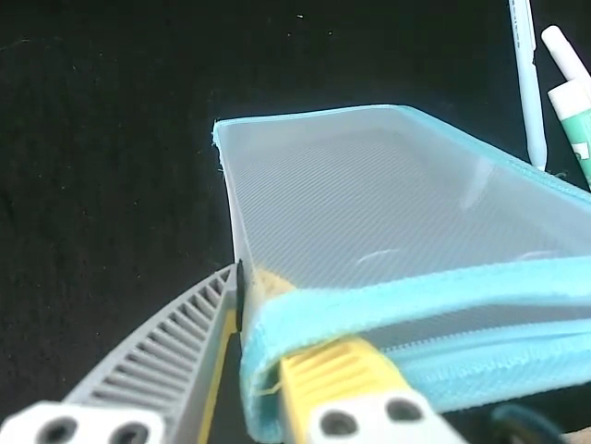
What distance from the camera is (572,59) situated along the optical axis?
0.950 feet

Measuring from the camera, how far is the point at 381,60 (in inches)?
11.44

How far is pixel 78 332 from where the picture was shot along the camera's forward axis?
10.59 inches

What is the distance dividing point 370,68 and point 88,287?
0.237 meters

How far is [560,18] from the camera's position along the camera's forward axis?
296 mm

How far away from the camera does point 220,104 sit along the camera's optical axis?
28.4 centimetres

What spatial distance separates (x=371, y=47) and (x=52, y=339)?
28.6 cm

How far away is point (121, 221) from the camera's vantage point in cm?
27.4

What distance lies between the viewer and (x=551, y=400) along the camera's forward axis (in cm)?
27.0

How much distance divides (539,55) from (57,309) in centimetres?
36.6

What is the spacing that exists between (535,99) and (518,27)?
0.053m

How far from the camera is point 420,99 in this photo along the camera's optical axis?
289 mm

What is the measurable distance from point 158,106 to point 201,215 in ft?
0.259

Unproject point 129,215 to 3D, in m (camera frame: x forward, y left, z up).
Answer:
(0.275, 0.101, 0.000)

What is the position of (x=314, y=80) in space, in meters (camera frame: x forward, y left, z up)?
(0.288, -0.020, 0.092)

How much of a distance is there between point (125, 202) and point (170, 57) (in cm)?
10.2

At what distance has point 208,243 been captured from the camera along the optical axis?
27.4 cm

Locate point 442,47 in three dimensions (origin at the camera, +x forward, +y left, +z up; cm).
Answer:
(29.2, -10.9, 11.6)
